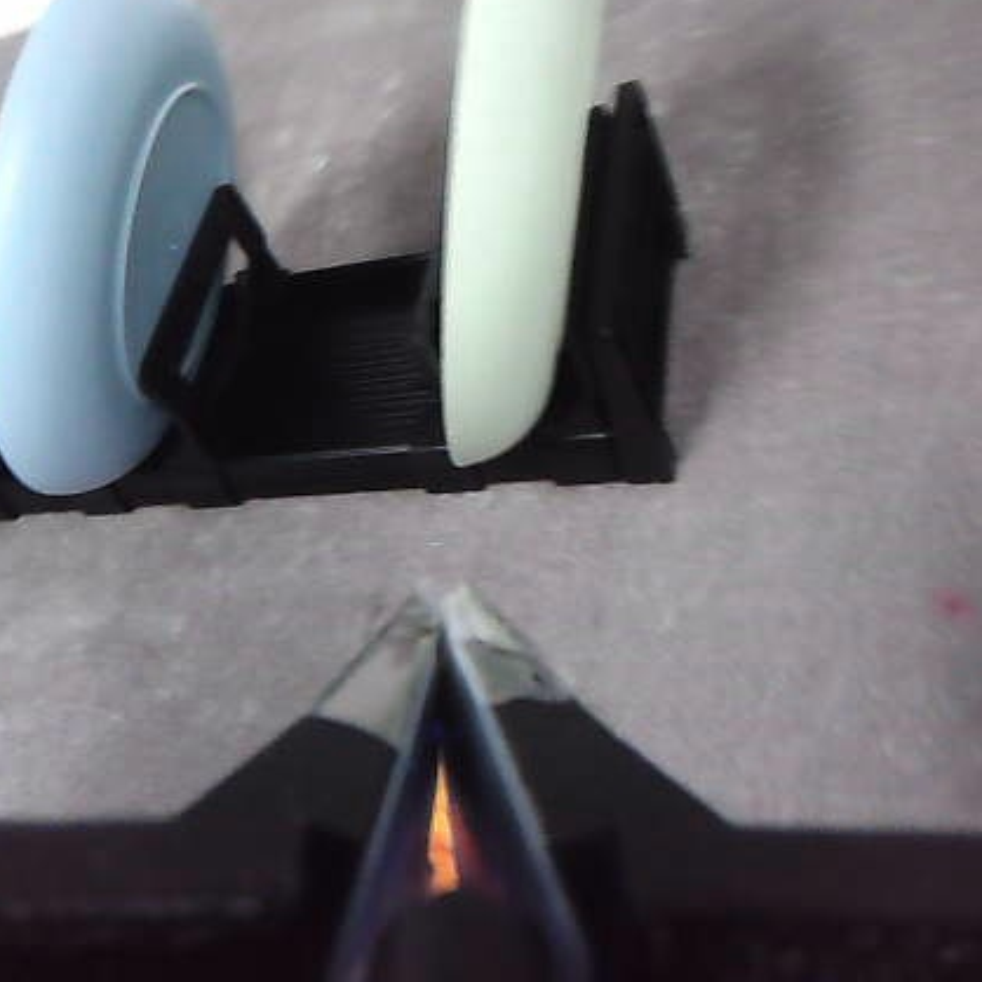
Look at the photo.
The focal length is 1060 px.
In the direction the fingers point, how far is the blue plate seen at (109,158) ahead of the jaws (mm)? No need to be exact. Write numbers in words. two hundred fifteen millimetres
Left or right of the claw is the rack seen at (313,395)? left
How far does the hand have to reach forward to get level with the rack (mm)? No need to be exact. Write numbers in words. three hundred five millimetres
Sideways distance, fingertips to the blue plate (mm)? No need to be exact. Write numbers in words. one hundred one millimetres left
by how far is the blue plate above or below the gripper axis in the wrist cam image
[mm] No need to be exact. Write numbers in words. twenty-eight millimetres up
